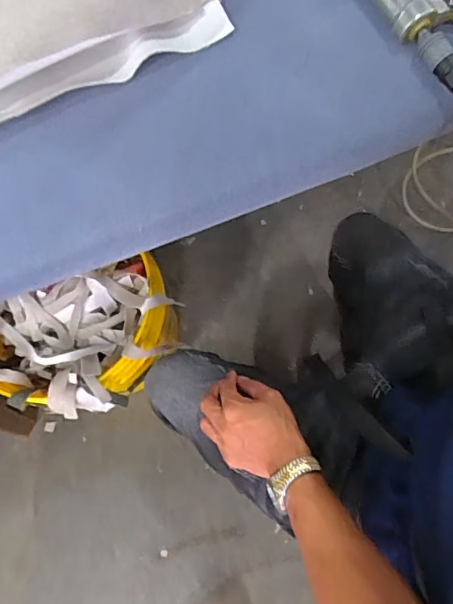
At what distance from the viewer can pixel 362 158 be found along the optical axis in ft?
1.506

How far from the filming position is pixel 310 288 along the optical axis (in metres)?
1.165

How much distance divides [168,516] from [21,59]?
950mm

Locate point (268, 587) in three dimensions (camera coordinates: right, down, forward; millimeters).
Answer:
(90, 567, 1017)

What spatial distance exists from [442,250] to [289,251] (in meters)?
0.429

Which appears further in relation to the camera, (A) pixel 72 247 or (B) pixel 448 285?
(B) pixel 448 285

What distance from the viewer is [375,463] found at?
53.6 cm

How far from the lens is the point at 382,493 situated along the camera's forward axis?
50.7 centimetres

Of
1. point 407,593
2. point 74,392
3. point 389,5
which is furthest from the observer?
point 74,392

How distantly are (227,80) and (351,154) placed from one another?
0.144 metres

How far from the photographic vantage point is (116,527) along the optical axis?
1084mm

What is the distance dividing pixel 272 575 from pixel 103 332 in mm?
614

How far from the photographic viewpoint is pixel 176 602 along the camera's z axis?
40.77 inches

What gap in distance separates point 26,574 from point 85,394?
1.710ft

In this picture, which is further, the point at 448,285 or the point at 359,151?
the point at 448,285

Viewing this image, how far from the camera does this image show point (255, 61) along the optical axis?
473 millimetres

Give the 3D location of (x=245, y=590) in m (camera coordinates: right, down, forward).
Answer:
(0.044, 0.575, 1.023)

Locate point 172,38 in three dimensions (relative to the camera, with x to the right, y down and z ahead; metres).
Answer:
(-0.052, -0.262, 0.468)

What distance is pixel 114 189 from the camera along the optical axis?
0.442 m

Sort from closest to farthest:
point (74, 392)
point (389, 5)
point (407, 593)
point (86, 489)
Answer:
1. point (407, 593)
2. point (389, 5)
3. point (74, 392)
4. point (86, 489)

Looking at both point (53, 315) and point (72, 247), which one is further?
point (53, 315)

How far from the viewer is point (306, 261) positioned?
3.797 ft

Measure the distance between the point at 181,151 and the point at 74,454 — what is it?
86.6 cm
